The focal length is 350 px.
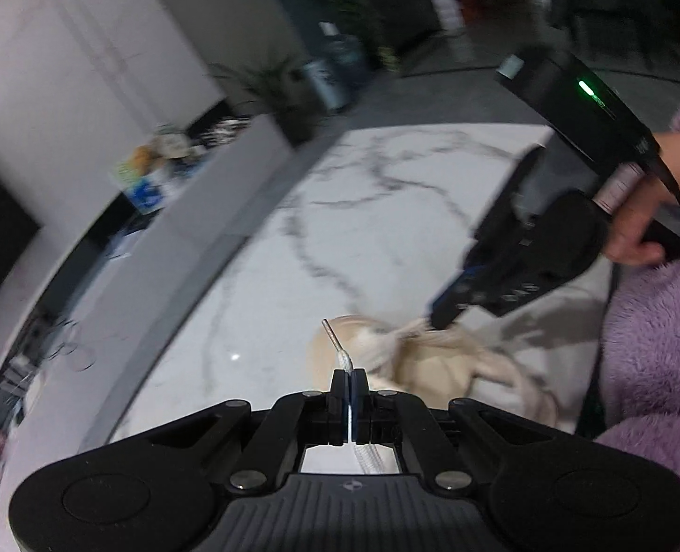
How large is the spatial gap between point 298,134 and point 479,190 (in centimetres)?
170.1

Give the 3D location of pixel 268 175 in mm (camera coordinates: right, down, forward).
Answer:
(-384, -542, 1811)

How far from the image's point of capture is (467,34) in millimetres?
2490

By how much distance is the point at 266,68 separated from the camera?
66.09 inches

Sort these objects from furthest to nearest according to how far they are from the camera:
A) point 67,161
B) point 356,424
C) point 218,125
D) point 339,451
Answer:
point 218,125, point 67,161, point 339,451, point 356,424

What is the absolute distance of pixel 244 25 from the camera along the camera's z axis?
1.701m

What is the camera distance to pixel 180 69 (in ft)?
4.971

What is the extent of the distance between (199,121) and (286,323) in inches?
66.47

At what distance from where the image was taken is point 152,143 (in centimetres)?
146.8

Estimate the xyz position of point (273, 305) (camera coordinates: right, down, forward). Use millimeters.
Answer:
(-95, 43, 498)

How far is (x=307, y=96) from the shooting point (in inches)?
85.46

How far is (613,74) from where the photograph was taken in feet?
4.173

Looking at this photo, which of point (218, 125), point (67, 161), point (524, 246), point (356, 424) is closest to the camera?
point (356, 424)

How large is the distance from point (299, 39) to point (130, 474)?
2601mm

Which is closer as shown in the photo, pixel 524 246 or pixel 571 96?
pixel 571 96

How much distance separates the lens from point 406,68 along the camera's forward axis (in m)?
2.268

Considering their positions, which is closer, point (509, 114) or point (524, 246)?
point (524, 246)

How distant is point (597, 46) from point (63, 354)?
3.625 m

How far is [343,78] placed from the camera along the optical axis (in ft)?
6.655

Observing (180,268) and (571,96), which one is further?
(180,268)

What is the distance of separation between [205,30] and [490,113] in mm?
1617

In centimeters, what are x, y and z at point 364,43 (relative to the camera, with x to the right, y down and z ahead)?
(17.2, -178.1, 223.7)

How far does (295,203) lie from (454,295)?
0.496 m
